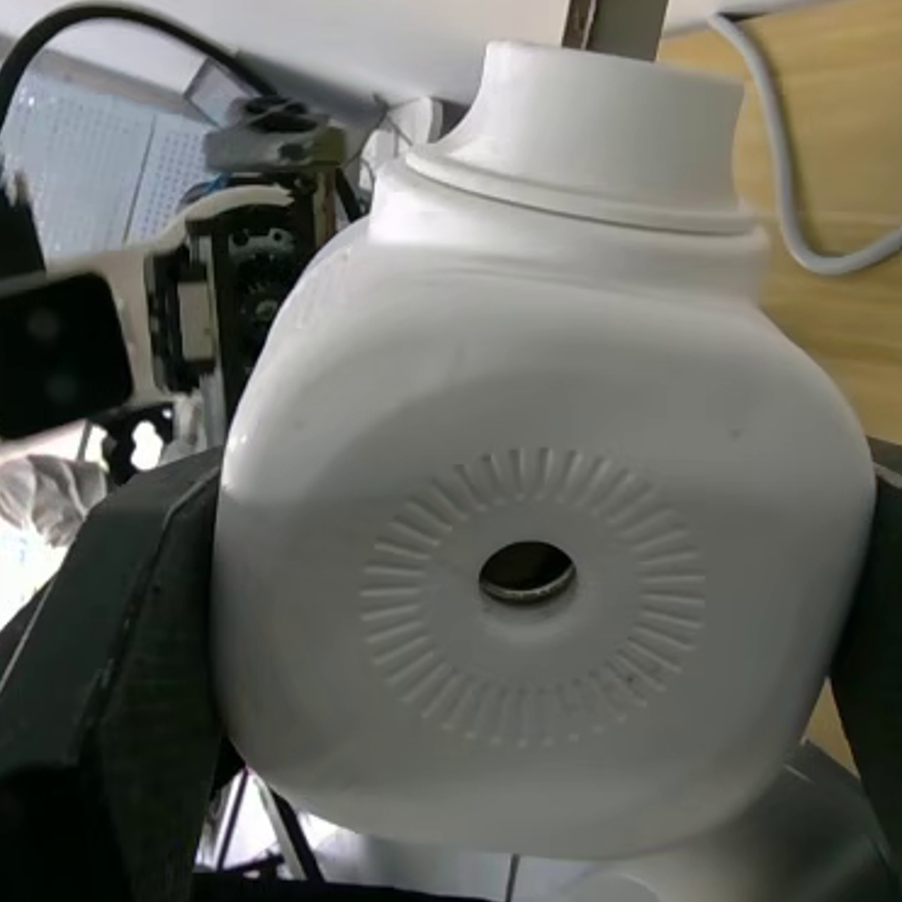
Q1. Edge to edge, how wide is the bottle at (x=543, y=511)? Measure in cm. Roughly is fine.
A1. roughly 5cm

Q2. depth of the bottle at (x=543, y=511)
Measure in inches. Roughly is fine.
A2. roughly 3in

